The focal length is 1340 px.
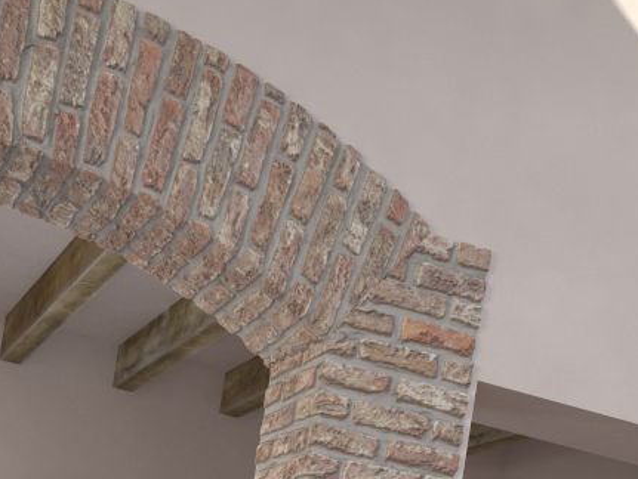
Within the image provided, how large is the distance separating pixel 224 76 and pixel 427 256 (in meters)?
0.68

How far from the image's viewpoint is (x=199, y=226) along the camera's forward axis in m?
3.48

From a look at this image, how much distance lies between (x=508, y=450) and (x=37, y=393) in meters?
2.48

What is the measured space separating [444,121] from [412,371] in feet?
2.17

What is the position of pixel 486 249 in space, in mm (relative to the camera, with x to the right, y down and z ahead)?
(441, 32, 3808)

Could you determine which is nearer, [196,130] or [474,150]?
[196,130]

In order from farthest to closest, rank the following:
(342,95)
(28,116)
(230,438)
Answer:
(230,438)
(342,95)
(28,116)

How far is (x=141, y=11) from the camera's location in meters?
3.58

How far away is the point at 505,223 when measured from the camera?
3.87m

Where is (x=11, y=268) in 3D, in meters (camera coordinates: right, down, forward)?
(-1.22, 0.09, 5.55)

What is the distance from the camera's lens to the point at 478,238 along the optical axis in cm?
382

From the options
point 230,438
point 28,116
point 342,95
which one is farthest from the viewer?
point 230,438

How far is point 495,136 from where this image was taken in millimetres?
3920

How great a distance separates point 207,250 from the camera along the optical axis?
11.7 feet

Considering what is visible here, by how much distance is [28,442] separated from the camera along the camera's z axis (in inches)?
239

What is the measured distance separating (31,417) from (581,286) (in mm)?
3035

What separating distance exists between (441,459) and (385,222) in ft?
2.04

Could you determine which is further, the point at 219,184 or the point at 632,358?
the point at 632,358

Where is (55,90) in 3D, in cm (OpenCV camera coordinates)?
(-62, -33, 342)

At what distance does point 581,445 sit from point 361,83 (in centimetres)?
128

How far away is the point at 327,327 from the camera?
3.55 metres

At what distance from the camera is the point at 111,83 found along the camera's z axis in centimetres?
348

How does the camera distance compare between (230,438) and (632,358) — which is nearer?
(632,358)
